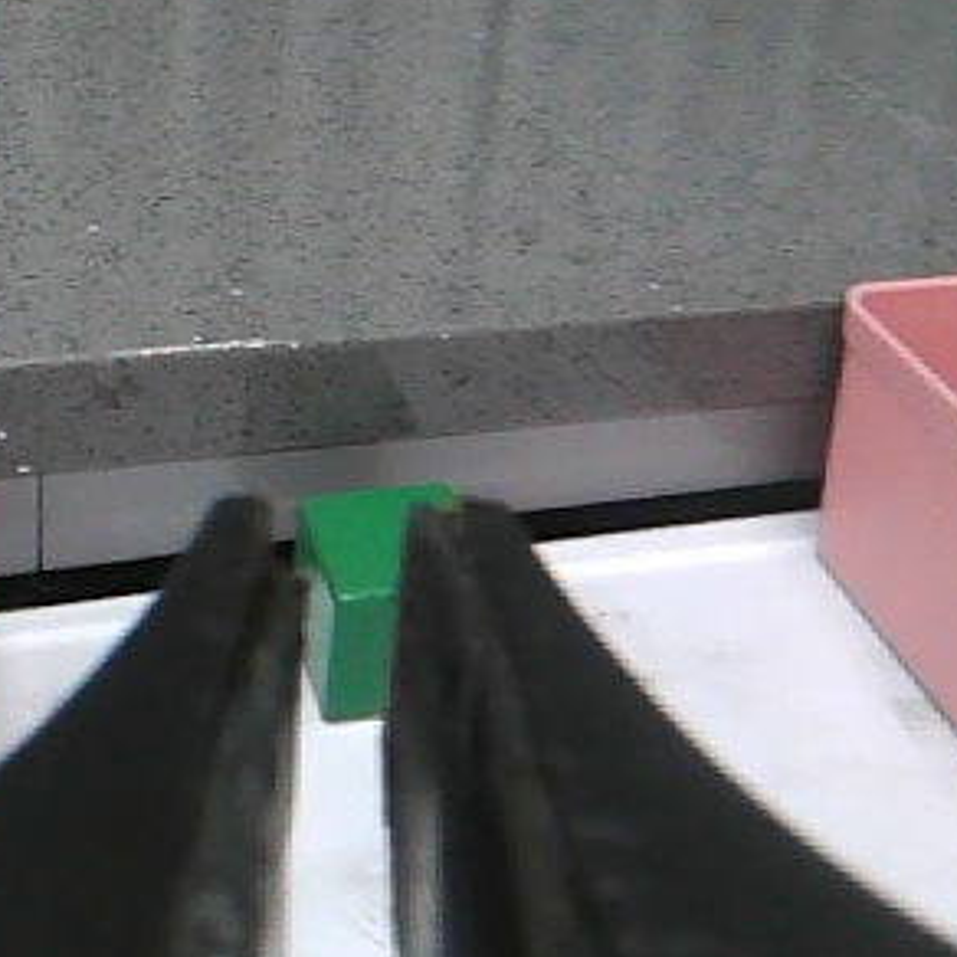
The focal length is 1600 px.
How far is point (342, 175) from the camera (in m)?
0.59
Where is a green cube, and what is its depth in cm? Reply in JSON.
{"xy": [349, 548], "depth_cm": 47.4}
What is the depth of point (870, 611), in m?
0.53
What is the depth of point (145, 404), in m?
0.48
